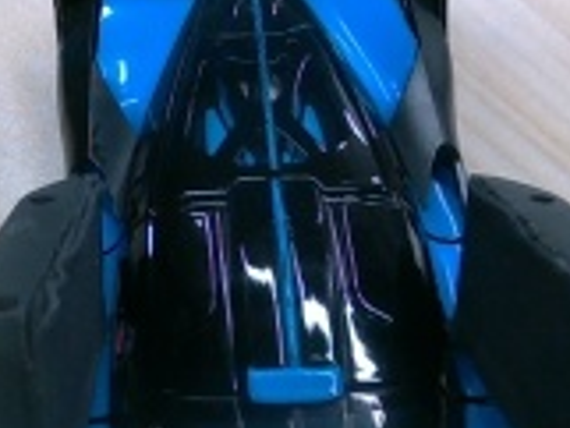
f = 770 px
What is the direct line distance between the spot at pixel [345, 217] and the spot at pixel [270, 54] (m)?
0.030
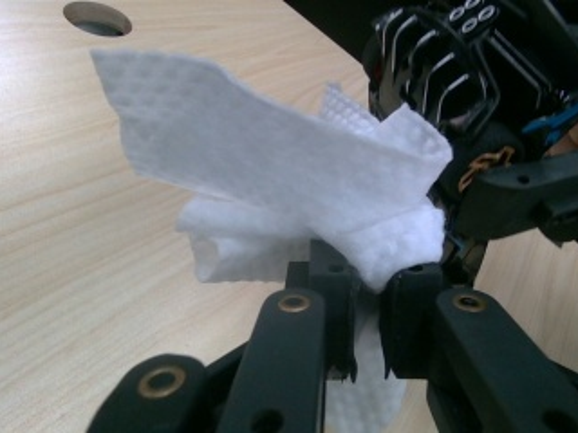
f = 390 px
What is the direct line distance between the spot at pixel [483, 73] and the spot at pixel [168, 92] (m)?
0.079
